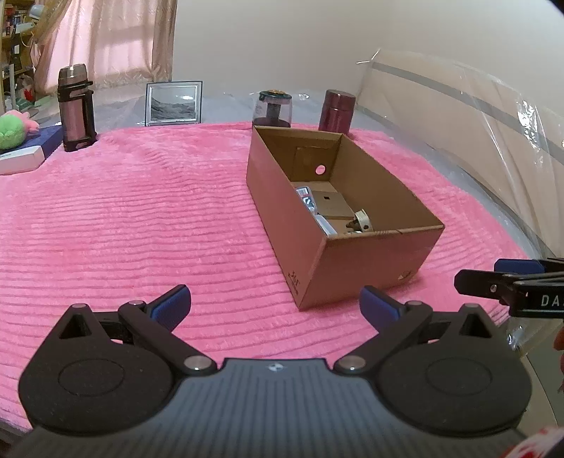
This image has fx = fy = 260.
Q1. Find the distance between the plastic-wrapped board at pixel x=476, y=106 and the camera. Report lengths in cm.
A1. The camera is 83.3 cm from the plastic-wrapped board at pixel x=476, y=106.

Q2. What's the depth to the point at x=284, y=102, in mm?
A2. The camera is 758 mm from the point at x=284, y=102.

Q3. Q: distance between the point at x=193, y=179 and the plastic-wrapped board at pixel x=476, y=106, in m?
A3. 1.200 m

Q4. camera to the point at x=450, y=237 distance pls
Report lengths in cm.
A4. It's about 53.0 cm away.

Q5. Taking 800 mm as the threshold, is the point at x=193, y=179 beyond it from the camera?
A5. no

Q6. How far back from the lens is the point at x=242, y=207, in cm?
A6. About 50.9 cm from the camera.

